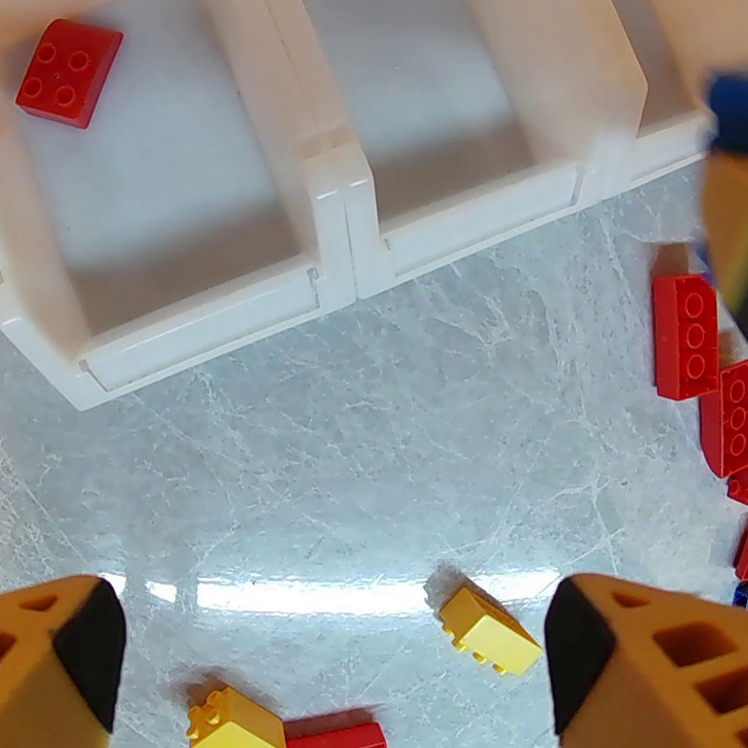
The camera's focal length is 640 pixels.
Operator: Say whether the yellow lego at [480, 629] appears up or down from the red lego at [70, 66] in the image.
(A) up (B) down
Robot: B
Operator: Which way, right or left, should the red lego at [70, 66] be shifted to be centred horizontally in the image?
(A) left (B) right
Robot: B
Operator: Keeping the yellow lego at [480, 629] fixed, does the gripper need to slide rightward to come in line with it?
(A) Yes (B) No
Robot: A
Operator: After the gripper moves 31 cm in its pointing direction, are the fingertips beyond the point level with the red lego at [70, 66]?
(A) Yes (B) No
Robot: A
